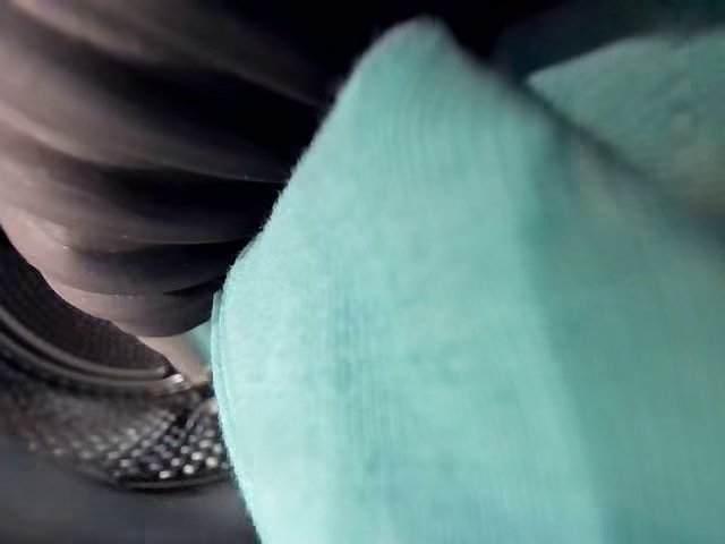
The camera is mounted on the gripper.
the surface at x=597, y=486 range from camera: 3.6 centimeters
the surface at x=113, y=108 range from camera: 5.8 centimeters
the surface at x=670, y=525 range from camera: 3.3 centimeters
